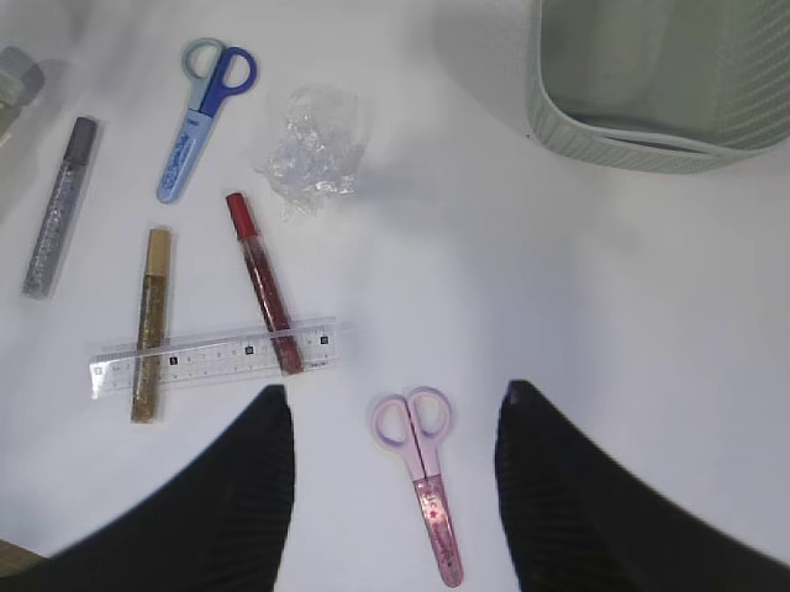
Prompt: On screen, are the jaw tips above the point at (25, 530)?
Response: yes

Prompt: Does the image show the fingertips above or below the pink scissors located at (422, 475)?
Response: above

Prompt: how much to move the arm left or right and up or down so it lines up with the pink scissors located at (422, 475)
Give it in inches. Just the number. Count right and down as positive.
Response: [+0.9, +8.2]

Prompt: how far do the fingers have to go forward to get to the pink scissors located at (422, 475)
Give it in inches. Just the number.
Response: 8.0

